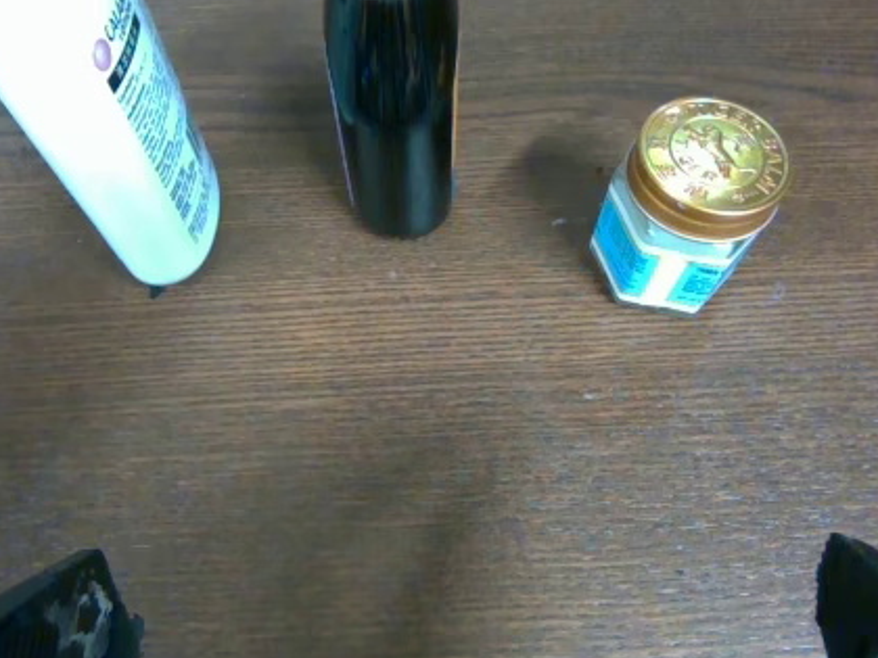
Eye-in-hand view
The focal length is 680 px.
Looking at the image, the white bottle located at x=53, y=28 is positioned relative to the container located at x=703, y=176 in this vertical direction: up.
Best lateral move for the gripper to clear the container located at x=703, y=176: left.
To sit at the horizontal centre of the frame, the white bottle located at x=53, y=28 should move right.
